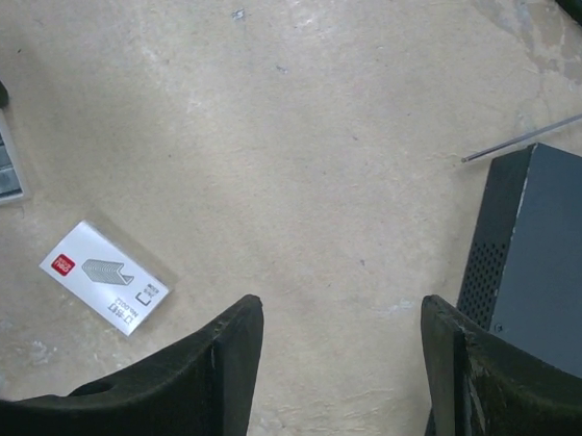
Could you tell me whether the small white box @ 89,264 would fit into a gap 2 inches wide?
yes

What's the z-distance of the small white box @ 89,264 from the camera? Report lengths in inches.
8.6 inches

